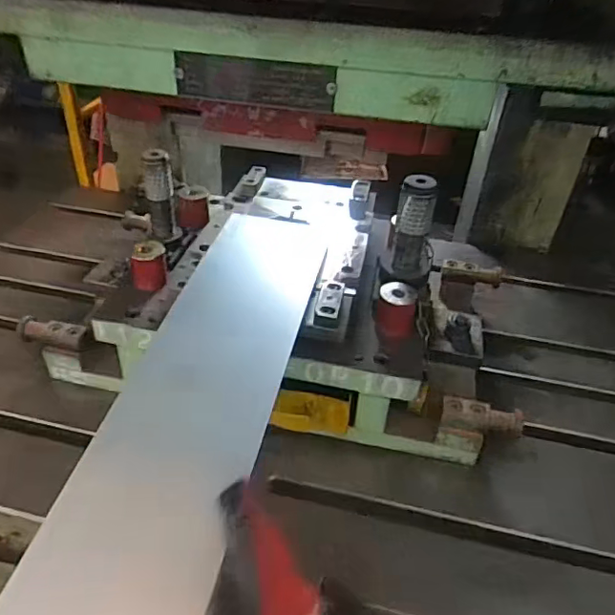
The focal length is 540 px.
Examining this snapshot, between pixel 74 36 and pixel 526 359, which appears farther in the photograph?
pixel 526 359

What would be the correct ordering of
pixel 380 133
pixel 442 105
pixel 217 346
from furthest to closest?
1. pixel 217 346
2. pixel 380 133
3. pixel 442 105

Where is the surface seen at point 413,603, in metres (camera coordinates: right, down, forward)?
(0.128, 0.359, 0.677)

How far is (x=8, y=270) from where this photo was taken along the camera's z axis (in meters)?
1.184

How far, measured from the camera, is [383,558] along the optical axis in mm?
698

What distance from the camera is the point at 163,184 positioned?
30.65 inches

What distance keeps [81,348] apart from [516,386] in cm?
80.4

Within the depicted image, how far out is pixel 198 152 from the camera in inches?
49.95

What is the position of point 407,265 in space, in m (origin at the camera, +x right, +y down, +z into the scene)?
(0.146, -0.061, 0.802)

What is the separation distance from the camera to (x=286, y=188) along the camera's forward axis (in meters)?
0.955

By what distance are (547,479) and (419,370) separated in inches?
14.22

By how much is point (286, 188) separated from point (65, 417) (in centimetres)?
51.9

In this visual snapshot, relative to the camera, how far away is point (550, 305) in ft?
3.544

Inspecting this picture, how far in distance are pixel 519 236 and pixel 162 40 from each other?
3.438 ft

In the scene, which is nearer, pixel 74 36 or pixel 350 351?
pixel 74 36

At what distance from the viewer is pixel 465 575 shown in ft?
2.209

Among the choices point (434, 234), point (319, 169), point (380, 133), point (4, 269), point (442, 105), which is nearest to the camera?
point (442, 105)

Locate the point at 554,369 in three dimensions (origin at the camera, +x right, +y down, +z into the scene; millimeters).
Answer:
(457, 114, 1028)

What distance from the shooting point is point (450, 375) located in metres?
0.881

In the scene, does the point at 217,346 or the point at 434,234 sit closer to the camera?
the point at 217,346

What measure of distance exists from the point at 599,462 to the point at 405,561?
0.379m

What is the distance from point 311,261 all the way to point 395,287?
123 millimetres

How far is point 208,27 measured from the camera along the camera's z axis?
0.464 metres
